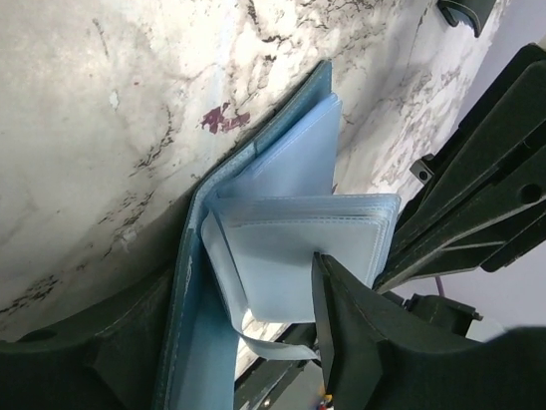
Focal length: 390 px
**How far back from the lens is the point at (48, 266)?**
Looking through the camera, the point at (48, 266) is about 9.9 centimetres away.

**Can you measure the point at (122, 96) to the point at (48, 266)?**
In the real scene, the point at (122, 96) and the point at (48, 266) are separated by 4.7 centimetres, point to point.

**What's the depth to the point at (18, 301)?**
From the lens, the point at (18, 301) is about 9.6 centimetres away.

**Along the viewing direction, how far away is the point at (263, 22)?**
Measured from the camera, the point at (263, 22) is 12.6 centimetres away.

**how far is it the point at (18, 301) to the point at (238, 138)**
The vector from the point at (18, 301) to the point at (238, 138) has a length of 8.5 centimetres.

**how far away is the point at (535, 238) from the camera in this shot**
The depth at the point at (535, 238) is 19.7 centimetres.

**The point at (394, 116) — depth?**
Along the camera's viewing axis, the point at (394, 116) is 30.8 centimetres out.

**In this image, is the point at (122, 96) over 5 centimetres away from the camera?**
Yep

